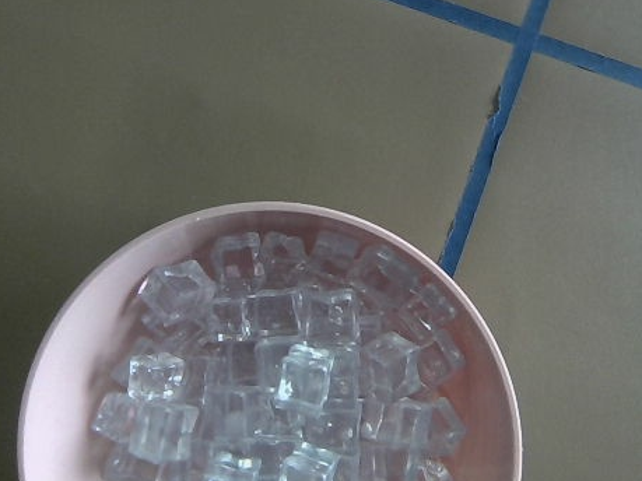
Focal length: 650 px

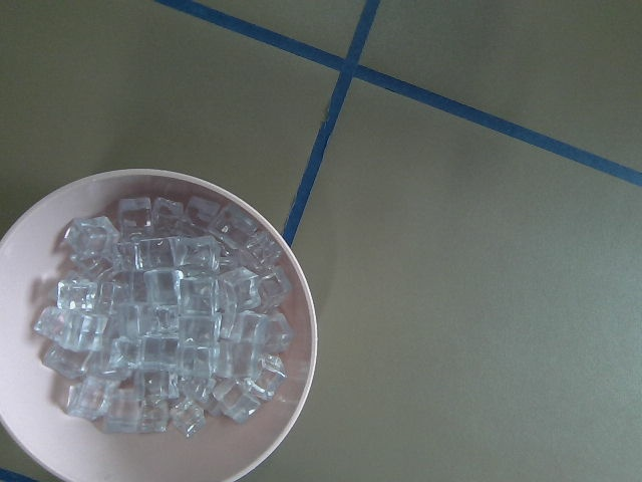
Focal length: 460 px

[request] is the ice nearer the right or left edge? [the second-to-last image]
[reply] left
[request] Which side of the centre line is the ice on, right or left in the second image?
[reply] left
